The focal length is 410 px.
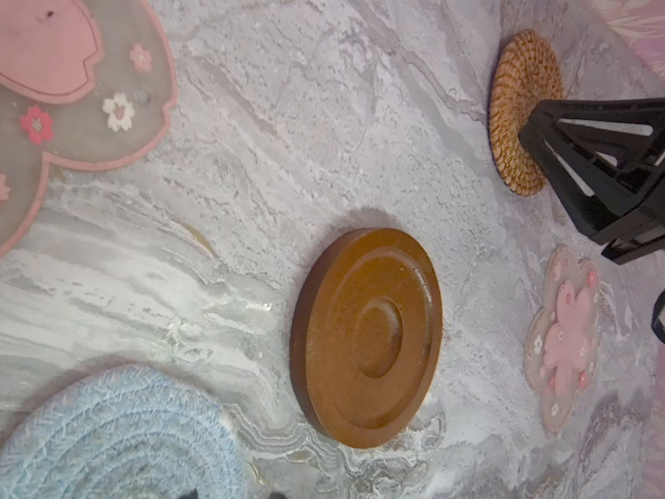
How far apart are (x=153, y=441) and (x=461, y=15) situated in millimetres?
288

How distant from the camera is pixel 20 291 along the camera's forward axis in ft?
0.368

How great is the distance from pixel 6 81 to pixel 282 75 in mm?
112

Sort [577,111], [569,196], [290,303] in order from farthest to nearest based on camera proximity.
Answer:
[569,196], [577,111], [290,303]

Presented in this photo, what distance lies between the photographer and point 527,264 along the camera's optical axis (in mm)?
374

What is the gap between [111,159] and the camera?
5.25 inches

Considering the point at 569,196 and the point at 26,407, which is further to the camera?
the point at 569,196

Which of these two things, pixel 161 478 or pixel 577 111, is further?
pixel 577 111

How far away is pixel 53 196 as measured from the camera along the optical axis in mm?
120

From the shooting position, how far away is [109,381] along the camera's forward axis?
0.420ft

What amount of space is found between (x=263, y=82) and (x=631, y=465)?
2.162ft

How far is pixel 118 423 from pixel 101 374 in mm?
18

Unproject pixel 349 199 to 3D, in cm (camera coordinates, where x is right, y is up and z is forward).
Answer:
(0.6, 2.4, 22.4)

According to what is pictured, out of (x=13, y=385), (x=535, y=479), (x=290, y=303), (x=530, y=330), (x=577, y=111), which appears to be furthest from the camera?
(x=535, y=479)

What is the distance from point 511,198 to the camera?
35.0 centimetres

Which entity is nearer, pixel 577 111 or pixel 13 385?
pixel 13 385

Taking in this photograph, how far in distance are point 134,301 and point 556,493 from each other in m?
0.459

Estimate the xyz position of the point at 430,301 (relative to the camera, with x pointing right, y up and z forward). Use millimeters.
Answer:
(53, -29, 260)

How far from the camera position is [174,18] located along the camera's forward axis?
5.92 inches

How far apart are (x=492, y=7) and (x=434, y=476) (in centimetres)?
29.5

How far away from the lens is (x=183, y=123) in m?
0.154

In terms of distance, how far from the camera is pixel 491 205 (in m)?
0.328

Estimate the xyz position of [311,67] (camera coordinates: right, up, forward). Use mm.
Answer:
(-13, 79, 201)
